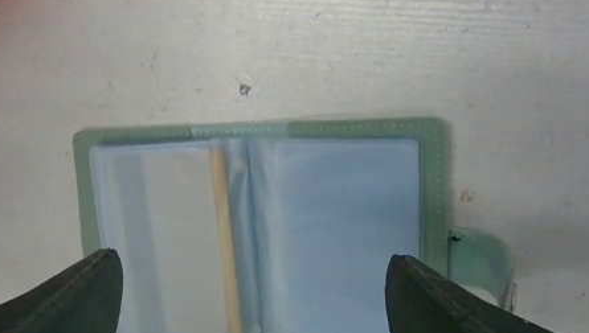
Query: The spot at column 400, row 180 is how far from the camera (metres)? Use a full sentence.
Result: The camera is separated from the spot at column 400, row 180 by 0.218 metres.
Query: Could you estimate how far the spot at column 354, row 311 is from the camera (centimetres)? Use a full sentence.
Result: The spot at column 354, row 311 lies at roughly 22.9 centimetres from the camera.
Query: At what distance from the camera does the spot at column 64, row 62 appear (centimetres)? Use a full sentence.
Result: From where the picture was taken, the spot at column 64, row 62 is about 25.3 centimetres away.
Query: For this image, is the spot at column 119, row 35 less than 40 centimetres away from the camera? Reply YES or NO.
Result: YES.
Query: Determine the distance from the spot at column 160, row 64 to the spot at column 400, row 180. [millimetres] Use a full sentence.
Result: In the real scene, the spot at column 160, row 64 and the spot at column 400, row 180 are separated by 109 millimetres, point to point.
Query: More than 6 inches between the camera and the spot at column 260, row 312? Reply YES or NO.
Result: YES.
